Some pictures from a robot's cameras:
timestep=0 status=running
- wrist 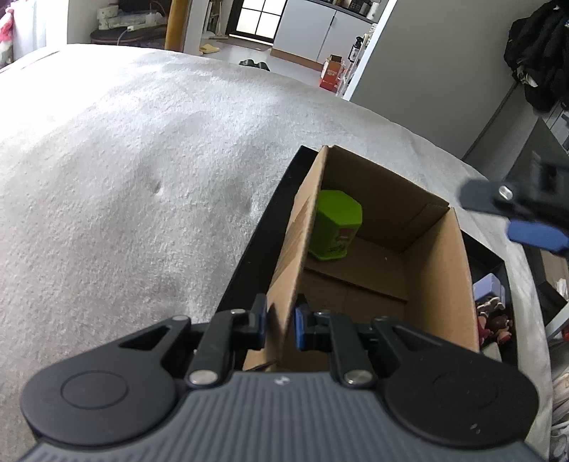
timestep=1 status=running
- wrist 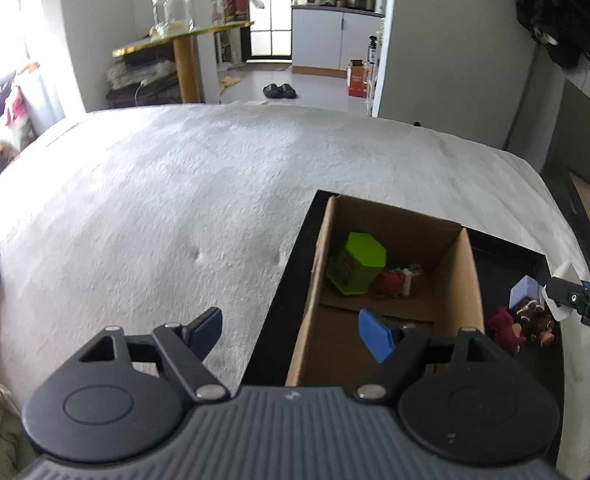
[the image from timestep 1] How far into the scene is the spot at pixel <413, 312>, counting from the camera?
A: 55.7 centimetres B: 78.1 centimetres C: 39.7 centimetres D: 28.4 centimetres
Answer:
D
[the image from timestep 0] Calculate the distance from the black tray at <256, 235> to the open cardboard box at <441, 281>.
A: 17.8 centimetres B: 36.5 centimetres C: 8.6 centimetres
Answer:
A
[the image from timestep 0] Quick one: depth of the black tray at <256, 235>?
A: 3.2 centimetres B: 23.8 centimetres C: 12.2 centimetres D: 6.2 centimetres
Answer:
B
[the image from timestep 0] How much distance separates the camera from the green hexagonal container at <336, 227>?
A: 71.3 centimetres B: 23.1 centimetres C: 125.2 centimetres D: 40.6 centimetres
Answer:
B
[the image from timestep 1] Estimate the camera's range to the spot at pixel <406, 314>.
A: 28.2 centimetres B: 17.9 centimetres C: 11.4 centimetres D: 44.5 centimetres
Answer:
A
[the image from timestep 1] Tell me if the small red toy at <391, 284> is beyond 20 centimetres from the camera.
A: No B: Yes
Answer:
B
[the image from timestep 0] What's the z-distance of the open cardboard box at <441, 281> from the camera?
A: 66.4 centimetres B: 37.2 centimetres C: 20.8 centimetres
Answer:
C
